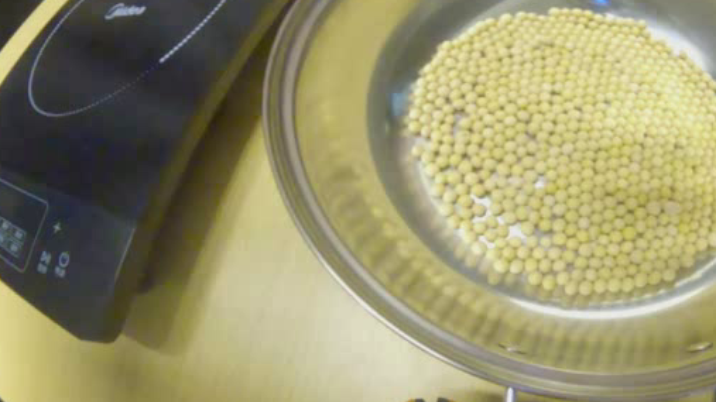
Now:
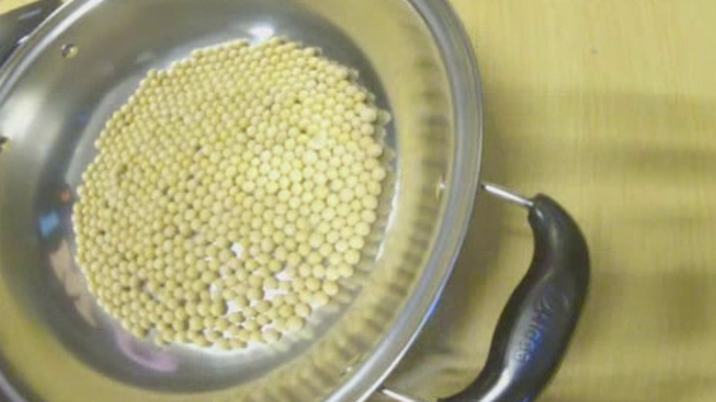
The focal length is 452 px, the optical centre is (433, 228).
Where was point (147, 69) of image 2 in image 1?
[487, 8]
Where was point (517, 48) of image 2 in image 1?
out of view
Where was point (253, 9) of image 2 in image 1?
out of view
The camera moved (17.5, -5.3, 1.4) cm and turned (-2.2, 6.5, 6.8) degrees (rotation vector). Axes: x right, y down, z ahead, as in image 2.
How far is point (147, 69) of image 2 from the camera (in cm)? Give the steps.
Same point in image 1: (487, 8)
Lens distortion: too large to triangulate
Depth by eye ≈ 23.4 cm
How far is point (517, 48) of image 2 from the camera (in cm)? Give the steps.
Same point in image 1: out of view, so can't triangulate
Depth by eye ≈ 24.2 cm
